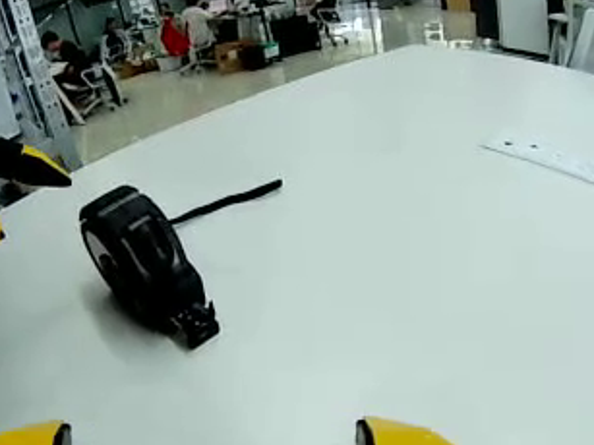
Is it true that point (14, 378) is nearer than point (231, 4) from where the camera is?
Yes

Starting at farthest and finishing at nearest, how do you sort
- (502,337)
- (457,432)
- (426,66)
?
(426,66), (502,337), (457,432)

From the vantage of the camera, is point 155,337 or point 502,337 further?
point 155,337

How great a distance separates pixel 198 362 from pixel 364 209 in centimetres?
19.7

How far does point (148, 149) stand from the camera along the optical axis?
0.573 metres

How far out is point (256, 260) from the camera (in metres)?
0.317

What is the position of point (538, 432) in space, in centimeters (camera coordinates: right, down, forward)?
(13.1, 10.4, 16.6)

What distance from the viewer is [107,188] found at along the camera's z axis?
0.479 meters

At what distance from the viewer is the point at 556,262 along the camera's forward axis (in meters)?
0.268

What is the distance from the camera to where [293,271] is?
0.300 meters

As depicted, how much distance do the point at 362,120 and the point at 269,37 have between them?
4926mm

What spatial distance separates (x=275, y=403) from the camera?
20.6cm

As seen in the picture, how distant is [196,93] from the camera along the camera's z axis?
3.999 m

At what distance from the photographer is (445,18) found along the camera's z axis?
4961 millimetres

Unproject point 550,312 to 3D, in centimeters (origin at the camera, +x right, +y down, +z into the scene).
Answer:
(17.1, 5.6, 23.0)

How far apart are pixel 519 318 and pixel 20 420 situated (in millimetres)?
325

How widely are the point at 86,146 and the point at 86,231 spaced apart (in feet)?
11.397

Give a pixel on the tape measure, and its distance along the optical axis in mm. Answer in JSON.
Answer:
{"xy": [144, 262], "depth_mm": 238}
